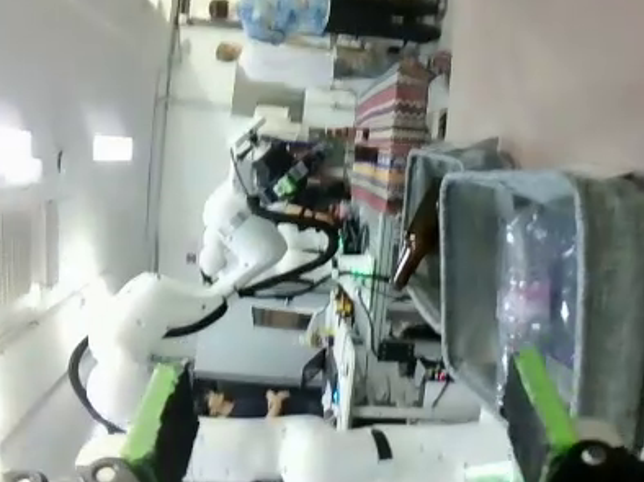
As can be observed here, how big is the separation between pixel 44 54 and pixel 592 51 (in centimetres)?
324.8

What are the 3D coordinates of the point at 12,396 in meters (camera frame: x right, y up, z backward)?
(-1.726, -0.890, -2.911)

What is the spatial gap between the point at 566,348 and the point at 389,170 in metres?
1.716

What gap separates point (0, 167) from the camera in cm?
268.2

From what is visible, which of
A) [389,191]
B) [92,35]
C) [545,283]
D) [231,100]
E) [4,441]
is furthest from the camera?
[231,100]

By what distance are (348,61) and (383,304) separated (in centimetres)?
280.0

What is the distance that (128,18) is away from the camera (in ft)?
14.354

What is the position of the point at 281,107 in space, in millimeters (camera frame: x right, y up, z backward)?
(-412, 1359, -5871)

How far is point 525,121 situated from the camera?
0.683m

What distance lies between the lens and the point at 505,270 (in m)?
0.621

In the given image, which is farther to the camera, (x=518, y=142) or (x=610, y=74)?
(x=518, y=142)

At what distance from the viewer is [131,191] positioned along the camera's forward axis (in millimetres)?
5163

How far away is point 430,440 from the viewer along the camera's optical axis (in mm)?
936

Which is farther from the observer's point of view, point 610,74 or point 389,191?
point 389,191

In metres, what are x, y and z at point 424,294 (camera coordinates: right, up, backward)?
(0.155, -0.083, -0.883)

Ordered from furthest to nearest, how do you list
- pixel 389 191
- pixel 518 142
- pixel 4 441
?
pixel 4 441
pixel 389 191
pixel 518 142

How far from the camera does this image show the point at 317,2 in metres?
4.004

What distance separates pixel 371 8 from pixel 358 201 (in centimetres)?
195.0

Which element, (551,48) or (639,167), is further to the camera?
(551,48)

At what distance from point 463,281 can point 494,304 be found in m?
0.048

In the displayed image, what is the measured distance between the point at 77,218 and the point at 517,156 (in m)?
3.730

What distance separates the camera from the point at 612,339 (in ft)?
1.158

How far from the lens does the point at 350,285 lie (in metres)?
2.443
